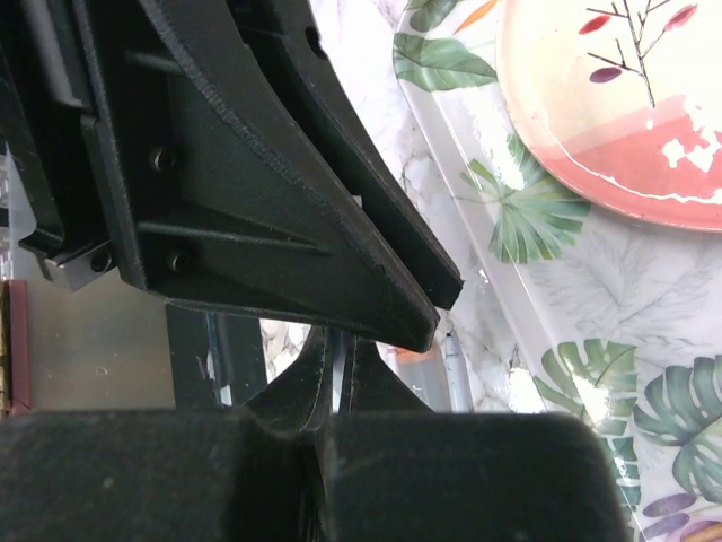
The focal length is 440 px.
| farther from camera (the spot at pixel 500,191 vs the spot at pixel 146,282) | the spot at pixel 500,191 |
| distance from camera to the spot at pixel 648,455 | 198 millimeters |
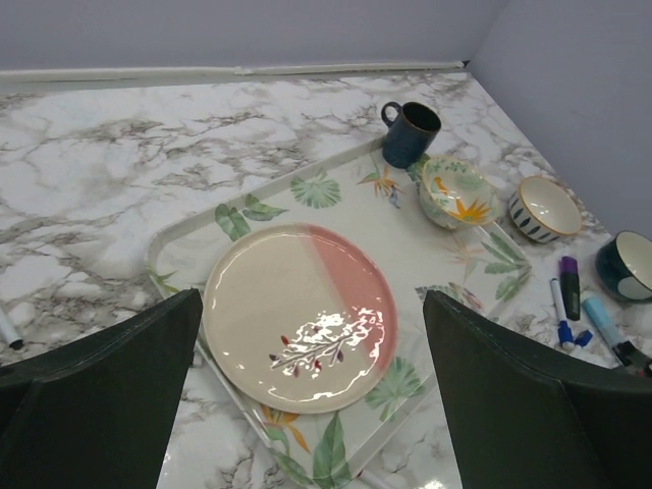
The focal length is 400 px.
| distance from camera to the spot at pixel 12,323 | 343 millimeters |
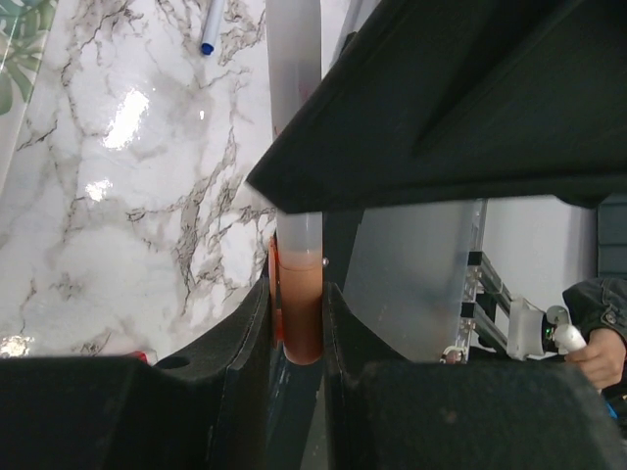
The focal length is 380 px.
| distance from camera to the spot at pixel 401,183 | 78 millimeters |
